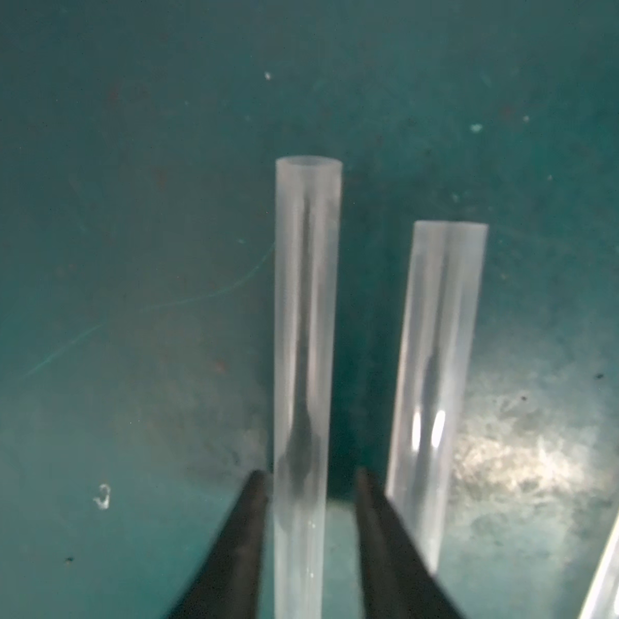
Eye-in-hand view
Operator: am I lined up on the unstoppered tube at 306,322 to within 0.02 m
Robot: No
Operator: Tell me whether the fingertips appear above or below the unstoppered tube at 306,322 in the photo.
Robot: Below
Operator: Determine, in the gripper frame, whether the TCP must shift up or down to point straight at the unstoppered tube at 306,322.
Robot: Up
